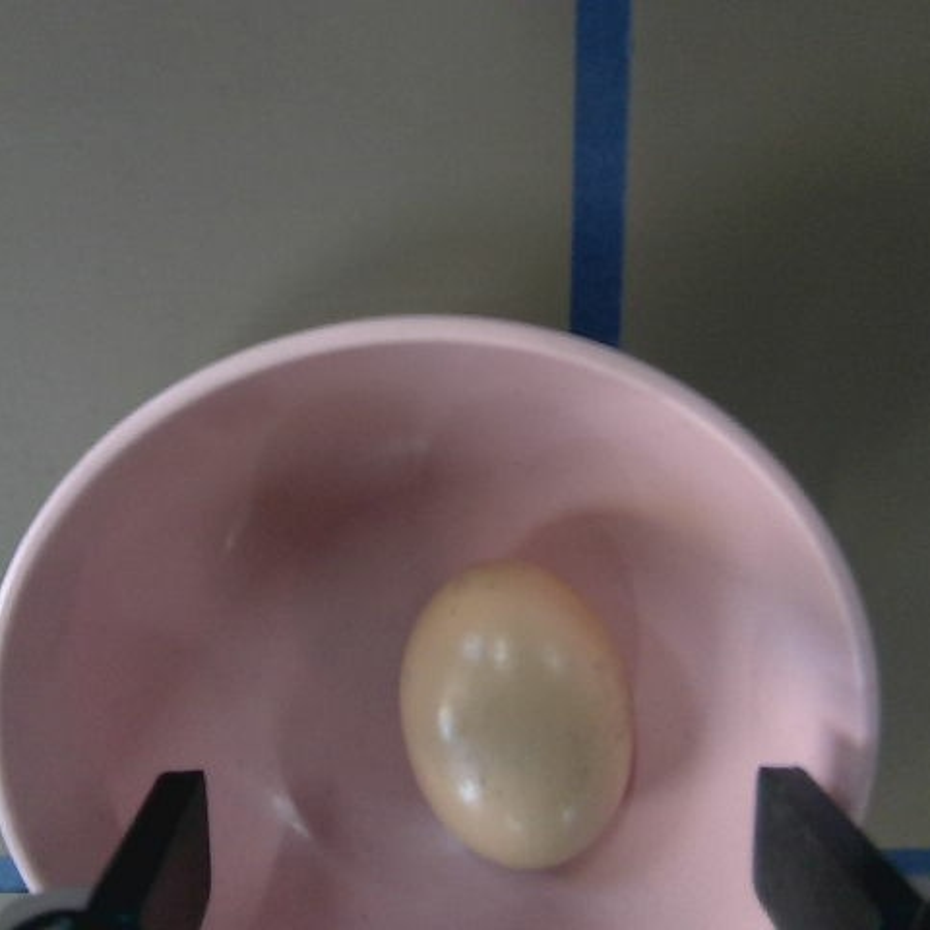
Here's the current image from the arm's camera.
Input: Depth reading at the pink bowl?
Output: 14.2 cm.
Input: Depth reading at the light-brown egg?
Output: 15.8 cm.
Input: What's the light-brown egg's width?
Output: 4.2 cm.
